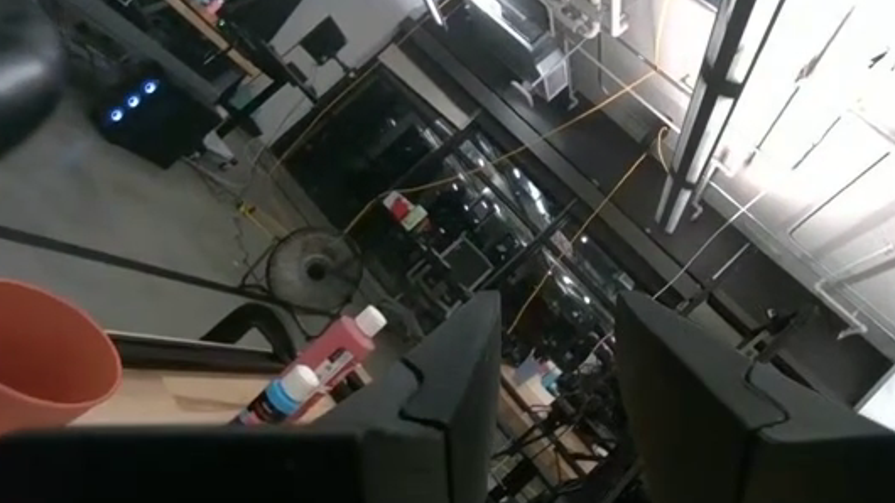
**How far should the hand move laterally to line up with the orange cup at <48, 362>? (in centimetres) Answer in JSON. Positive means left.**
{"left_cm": 24.8}

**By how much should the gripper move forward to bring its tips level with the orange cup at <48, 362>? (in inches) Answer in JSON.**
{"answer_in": 5.2}

